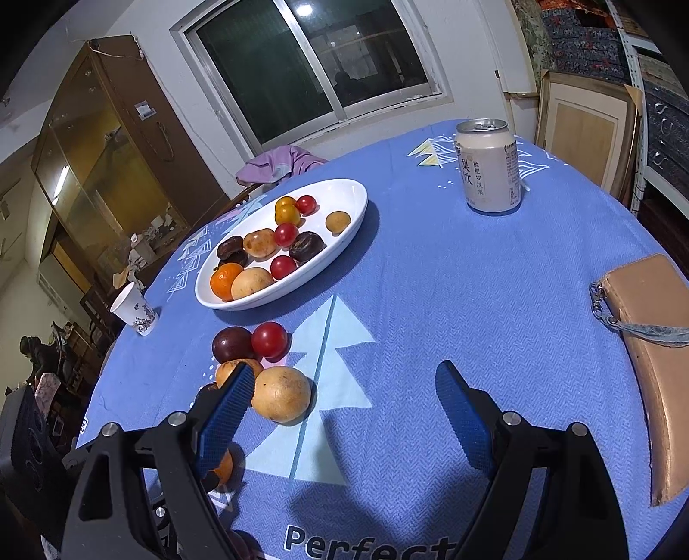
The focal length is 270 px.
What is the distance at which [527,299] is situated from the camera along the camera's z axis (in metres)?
0.159

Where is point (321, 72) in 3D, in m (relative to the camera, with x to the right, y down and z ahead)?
(-0.129, -1.147, 1.016)

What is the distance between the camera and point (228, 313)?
30.4cm

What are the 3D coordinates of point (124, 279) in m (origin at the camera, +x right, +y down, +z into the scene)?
(-1.376, -0.088, 1.216)

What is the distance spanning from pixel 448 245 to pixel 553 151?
50.68 inches

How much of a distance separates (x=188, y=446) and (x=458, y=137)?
289mm

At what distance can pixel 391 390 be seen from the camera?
161 millimetres

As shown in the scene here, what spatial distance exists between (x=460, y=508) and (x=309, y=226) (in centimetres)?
35.1

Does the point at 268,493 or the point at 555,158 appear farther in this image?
the point at 555,158

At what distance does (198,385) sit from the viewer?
0.237 metres

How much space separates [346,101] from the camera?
1.150 m

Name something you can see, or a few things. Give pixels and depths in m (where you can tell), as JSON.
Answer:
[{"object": "tan pouch", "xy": [653, 348]}, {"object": "drink can", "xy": [488, 166], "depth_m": 0.198}, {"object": "paper cup", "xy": [134, 309], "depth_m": 0.354}]

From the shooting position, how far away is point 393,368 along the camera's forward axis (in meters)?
0.172

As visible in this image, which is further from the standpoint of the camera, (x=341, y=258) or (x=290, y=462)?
(x=341, y=258)

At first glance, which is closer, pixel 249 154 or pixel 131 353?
pixel 131 353

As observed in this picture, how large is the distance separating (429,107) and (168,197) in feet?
4.458

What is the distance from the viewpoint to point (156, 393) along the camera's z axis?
0.839 ft

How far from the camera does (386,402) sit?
15.6cm
